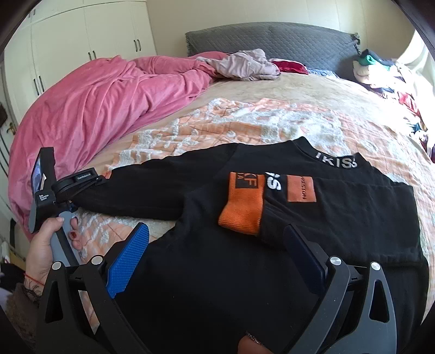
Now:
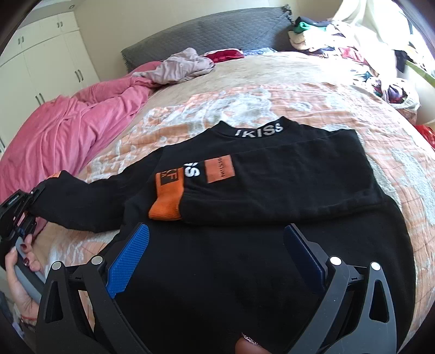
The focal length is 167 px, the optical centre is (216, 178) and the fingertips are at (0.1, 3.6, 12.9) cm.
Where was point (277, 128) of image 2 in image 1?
[353, 163]
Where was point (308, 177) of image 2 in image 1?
[376, 223]
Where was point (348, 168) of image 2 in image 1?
[404, 224]
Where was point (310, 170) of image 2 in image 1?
[378, 217]
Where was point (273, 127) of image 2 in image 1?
[351, 162]
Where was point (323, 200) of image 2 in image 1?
[383, 249]
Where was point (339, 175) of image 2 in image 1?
[397, 228]
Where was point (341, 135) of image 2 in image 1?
[403, 189]
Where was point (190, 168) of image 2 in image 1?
[273, 179]
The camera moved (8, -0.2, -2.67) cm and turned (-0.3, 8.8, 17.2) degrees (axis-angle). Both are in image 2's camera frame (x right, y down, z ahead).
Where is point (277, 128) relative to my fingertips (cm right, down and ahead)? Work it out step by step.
Same point in image 1: (353, 163)
Lens distortion: too large to triangulate
Estimated depth ≈ 29.3 cm
Right of the camera ≈ 11.7 cm
Down from the camera ≈ -9.6 cm
From the fingertips = (right, down, depth) - fingertips = (11.7, -9.6, 29.3) - (0.1, 3.6, 12.9) = (11.6, -13.2, 16.4) cm
Would closing now pinch that exact spot? no
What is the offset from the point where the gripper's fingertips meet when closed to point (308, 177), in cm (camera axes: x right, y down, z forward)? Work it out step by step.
Same point in image 1: (376, 223)
Lens distortion: too large to triangulate
Estimated depth ≈ 20.4 cm
Right of the camera ≈ 12.6 cm
Down from the camera ≈ -0.1 cm
From the fingertips = (right, down, depth) - fingertips = (12.6, -0.1, 20.4) - (0.1, 3.6, 12.9) = (12.5, -3.7, 7.5) cm
Would closing now pinch that exact spot? no
